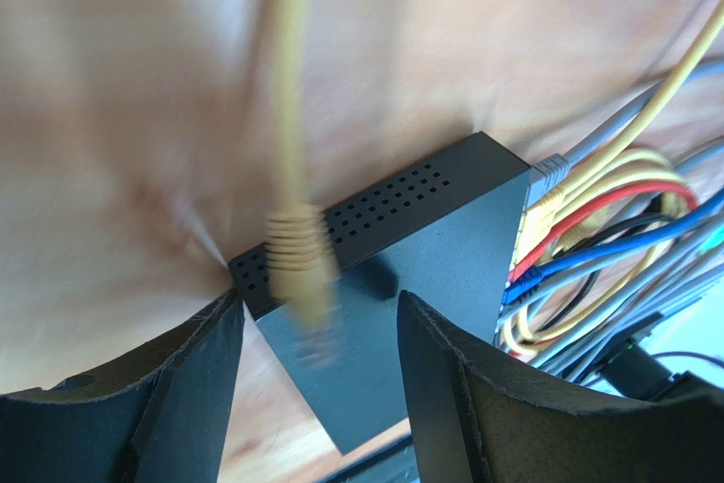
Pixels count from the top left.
To get my fingers lined up with the switch near (432,272), which way and how far do I move sideways?
4.0cm to the right
From the camera, how far is the switch near (432,272)?
15.8cm
